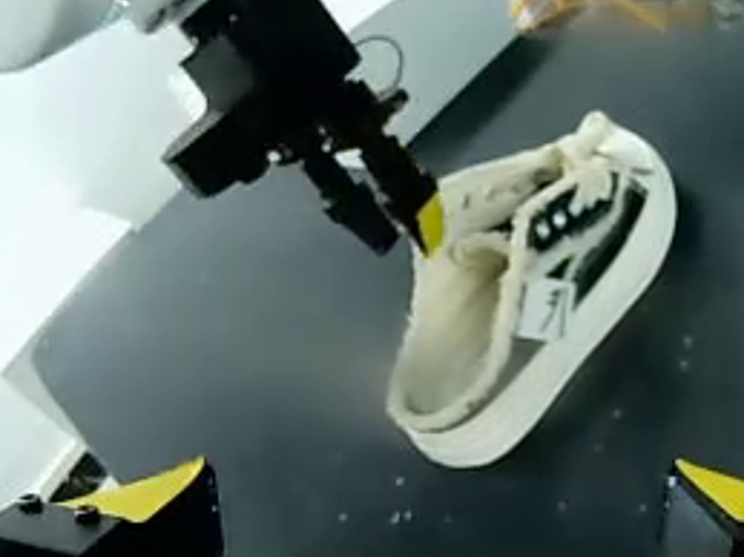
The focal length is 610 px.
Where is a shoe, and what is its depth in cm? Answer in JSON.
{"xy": [552, 228], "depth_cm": 32.8}
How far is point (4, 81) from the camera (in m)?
1.215
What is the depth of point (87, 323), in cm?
65.2
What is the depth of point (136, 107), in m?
1.504
